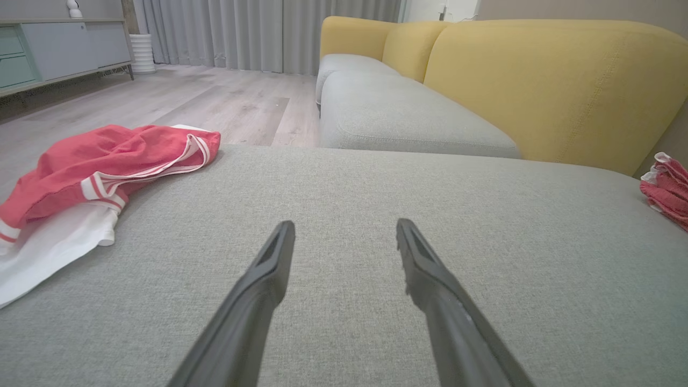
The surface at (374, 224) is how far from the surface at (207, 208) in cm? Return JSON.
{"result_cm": 18.7}
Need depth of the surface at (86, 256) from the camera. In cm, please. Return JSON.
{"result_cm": 22.7}
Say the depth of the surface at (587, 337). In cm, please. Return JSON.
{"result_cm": 20.8}
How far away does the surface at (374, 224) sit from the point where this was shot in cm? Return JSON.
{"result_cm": 29.0}
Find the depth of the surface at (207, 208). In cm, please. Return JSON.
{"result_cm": 29.4}
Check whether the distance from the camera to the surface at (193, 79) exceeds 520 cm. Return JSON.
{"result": false}
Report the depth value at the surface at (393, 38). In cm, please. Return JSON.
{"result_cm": 231.0}
